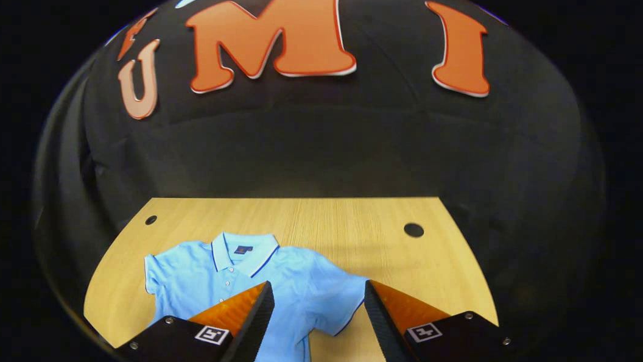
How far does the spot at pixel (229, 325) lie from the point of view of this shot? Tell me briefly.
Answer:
6.6 centimetres.
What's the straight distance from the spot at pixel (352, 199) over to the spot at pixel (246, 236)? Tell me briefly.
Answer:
About 30.5 centimetres apart.
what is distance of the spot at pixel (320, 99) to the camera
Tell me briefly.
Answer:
The depth is 35.3 centimetres.
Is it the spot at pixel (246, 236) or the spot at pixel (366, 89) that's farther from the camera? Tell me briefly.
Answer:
I'd go with the spot at pixel (246, 236).
